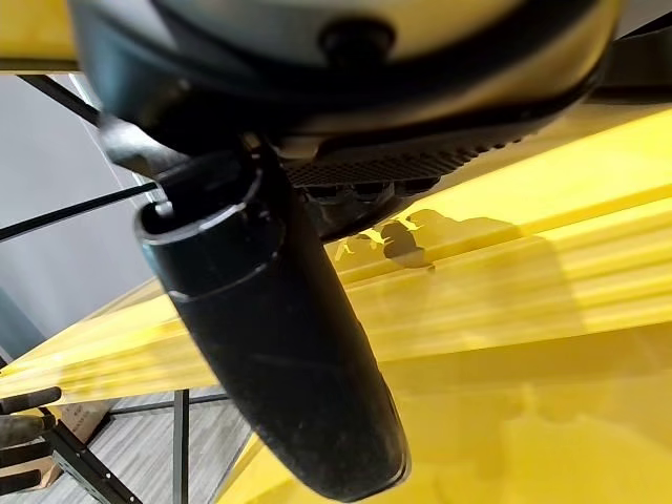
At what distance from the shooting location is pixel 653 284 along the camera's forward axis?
118 millimetres

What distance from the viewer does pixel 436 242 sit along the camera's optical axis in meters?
0.156

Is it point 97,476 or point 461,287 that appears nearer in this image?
point 461,287

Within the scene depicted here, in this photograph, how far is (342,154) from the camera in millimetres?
64

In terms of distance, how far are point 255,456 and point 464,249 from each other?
63.6 centimetres

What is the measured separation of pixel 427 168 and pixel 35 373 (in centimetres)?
47.4

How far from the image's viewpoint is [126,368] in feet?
0.904

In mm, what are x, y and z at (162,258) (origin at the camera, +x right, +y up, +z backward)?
(-32, 0, -59)

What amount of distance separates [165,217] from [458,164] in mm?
64

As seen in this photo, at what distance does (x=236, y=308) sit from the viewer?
2.40 inches

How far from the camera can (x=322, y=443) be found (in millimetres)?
74

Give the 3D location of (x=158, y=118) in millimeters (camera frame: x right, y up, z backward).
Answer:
(-29, 24, -52)

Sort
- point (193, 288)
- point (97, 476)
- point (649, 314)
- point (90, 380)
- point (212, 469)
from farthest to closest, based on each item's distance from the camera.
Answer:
point (212, 469)
point (97, 476)
point (90, 380)
point (649, 314)
point (193, 288)

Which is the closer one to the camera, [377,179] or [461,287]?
[377,179]

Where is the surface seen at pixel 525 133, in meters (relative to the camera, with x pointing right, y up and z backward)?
(0.037, 0.025, -0.062)

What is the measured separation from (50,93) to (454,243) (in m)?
0.710

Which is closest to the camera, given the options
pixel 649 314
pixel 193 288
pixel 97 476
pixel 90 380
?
pixel 193 288

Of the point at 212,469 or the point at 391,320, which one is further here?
the point at 212,469

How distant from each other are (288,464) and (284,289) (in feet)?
0.153

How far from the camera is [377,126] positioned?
56 millimetres

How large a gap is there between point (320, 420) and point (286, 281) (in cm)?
3.5

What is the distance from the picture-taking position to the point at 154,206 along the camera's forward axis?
61mm

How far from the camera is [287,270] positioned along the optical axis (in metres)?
0.061
